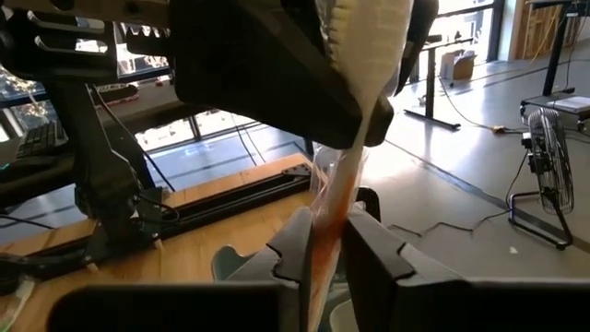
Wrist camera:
**Question:** Which one is closer up, pixel (500, 173) or pixel (437, 100)?
**Answer:** pixel (500, 173)

**Question:** Now find how far pixel (473, 283) is from pixel (485, 88). Use metres.
**Answer:** 4.4 meters

**Question:** Distance of pixel (485, 88) from the lens? Use metres.
**Answer:** 3.7 meters

**Question:** By how much does the camera's distance to pixel (484, 52) exceed its distance to pixel (348, 52)? Use metres.
**Answer:** 4.5 meters

**Question:** Compute the depth of pixel (442, 90) in camera coordinates. Use metres.
**Answer:** 3.6 meters

**Question:** Q: distance between pixel (348, 52) and pixel (500, 173)? Use metres.
**Answer:** 2.4 meters

